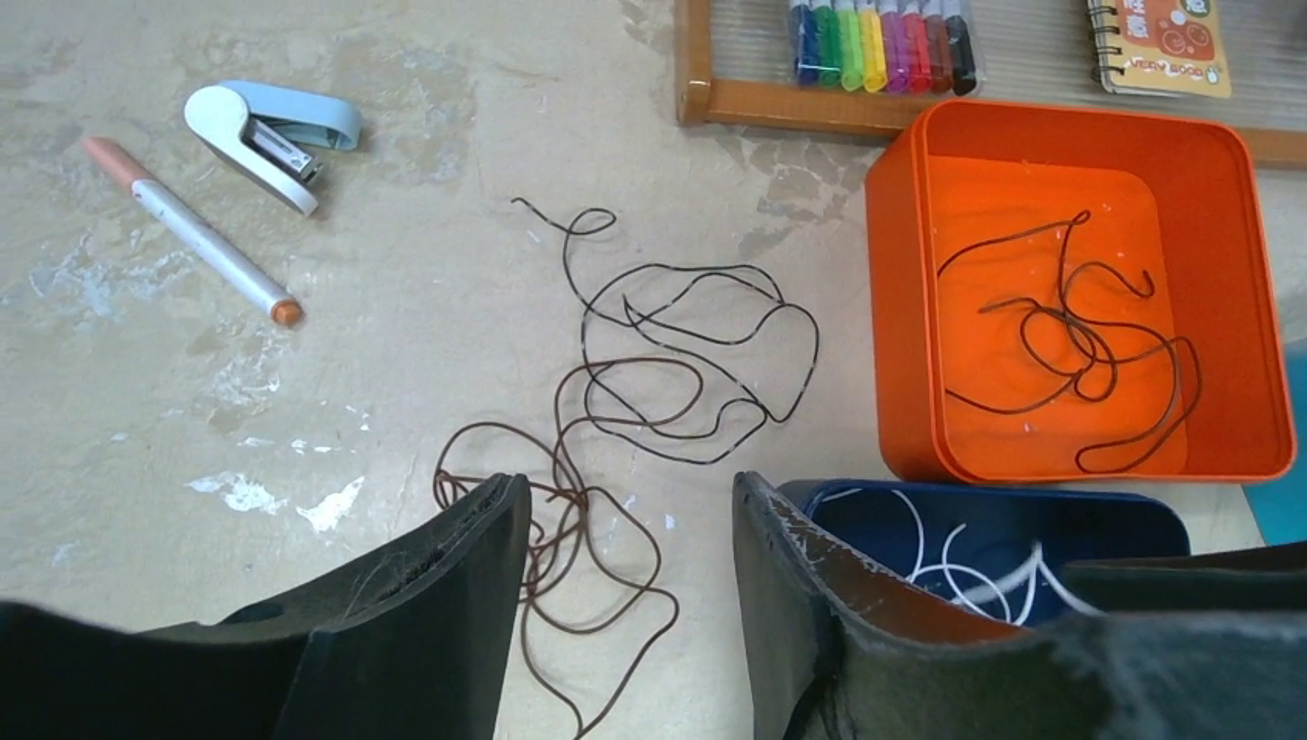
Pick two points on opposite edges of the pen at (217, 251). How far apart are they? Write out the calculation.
Physical size ≈ 12.8 cm
Opposite edges: (87, 139), (298, 321)
Apparent size = √((298 − 87)² + (321 − 139)²) = 279 px
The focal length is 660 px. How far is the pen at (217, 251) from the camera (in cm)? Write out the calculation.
Depth = focal length × physical size ÷ apparent size = 660 × 12.8 ÷ 279 = 30.3 cm
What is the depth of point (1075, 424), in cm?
36.1
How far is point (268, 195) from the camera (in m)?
0.32
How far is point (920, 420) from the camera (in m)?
0.30
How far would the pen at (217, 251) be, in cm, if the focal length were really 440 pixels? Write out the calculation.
Depth = focal length × physical size ÷ apparent size = 440 × 12.8 ÷ 279 = 20.2 cm
